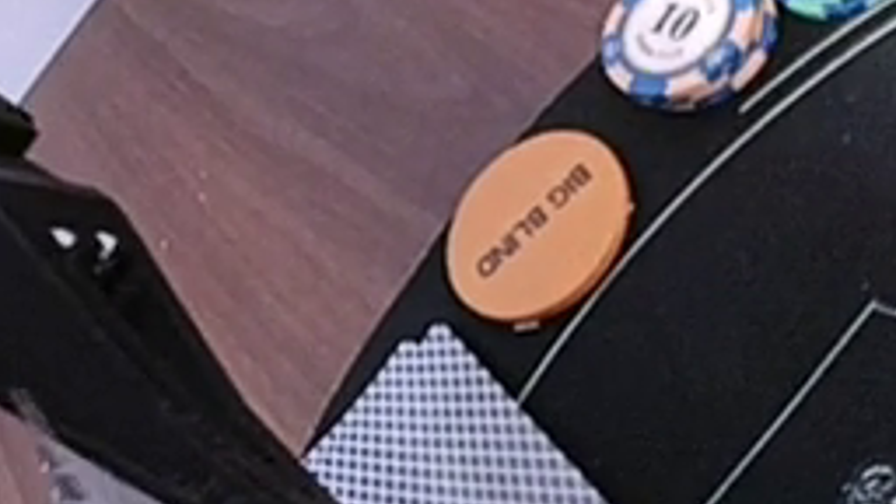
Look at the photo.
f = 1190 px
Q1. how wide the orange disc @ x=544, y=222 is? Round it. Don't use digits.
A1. two inches

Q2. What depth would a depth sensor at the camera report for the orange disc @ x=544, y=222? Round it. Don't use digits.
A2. eleven inches

